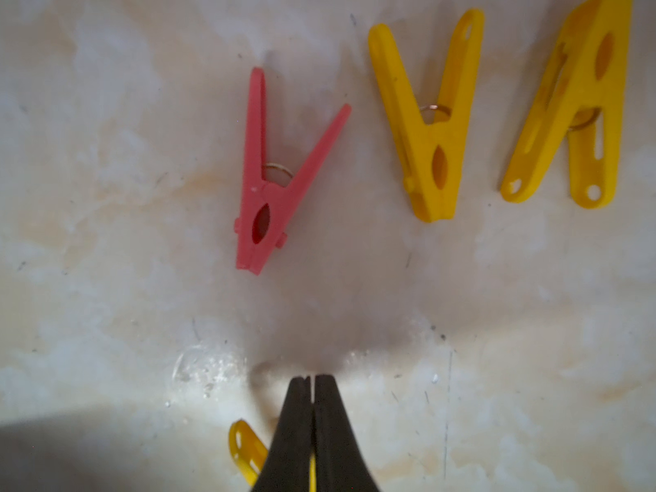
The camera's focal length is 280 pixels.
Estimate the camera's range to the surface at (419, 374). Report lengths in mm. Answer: I'd say 113 mm.
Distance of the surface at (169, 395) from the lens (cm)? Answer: It's about 10.5 cm away.
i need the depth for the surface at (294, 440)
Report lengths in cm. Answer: 6.6 cm.
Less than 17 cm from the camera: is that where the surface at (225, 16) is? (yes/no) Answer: Yes.
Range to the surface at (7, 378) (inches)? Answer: Approximately 3.8 in.
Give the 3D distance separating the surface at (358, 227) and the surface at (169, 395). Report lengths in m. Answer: About 0.096 m, straight-line.
